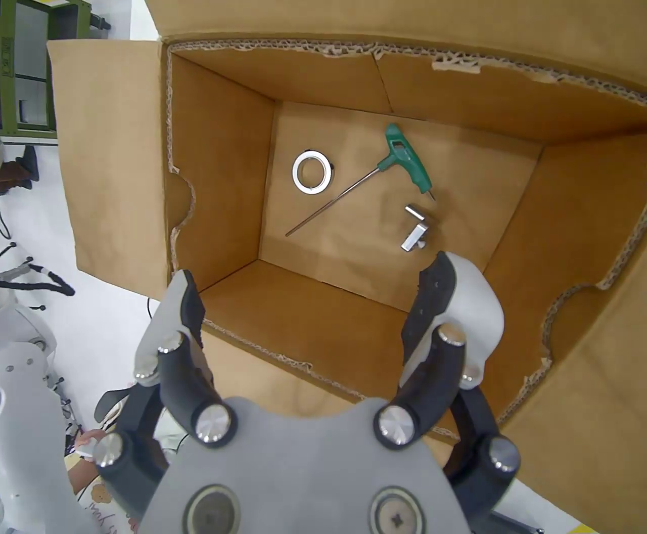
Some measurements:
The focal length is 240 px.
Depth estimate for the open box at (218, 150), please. 23.1 cm, roughly.
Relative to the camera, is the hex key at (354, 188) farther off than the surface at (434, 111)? yes
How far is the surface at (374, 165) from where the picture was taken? Approximately 27.2 cm.
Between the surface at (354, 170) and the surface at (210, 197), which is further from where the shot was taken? It's the surface at (354, 170).
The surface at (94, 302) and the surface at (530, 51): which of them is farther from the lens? The surface at (94, 302), I'd say.
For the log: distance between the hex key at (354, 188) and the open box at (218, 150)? Close to 15.4 cm.
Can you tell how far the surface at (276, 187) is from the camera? Approximately 32.5 cm.
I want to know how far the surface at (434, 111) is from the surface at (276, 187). Looks like 20.3 cm.
